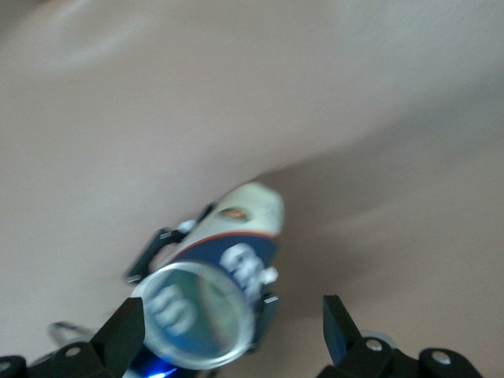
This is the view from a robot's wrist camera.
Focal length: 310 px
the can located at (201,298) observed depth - 202 mm.
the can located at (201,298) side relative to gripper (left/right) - Left.
